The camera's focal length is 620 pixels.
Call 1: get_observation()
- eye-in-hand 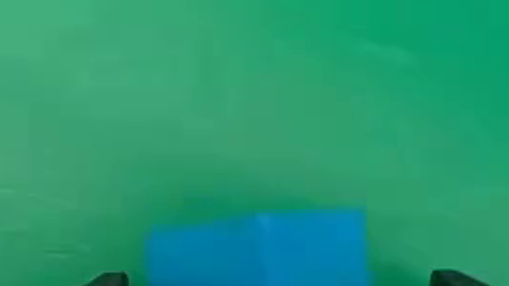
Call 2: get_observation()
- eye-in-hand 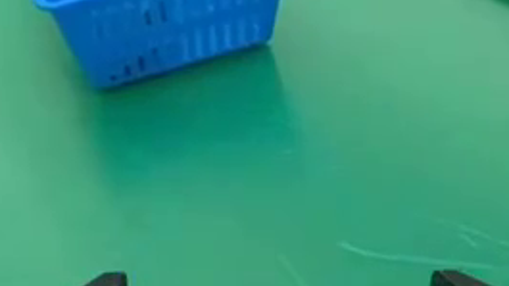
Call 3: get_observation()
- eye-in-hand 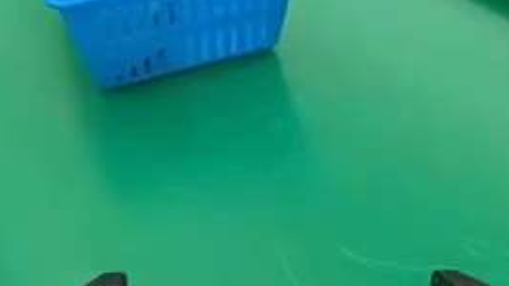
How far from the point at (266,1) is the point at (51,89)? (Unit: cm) 11.1
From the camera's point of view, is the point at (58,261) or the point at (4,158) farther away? point at (4,158)
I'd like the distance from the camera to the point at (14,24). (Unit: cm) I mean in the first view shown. 11.8
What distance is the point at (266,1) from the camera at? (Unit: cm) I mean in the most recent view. 28.0
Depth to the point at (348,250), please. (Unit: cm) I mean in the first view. 10.7
